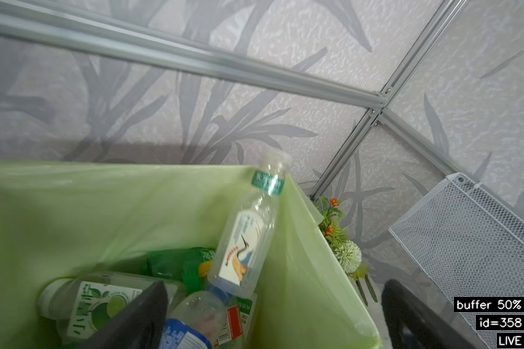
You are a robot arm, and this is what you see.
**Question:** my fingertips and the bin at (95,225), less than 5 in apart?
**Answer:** no

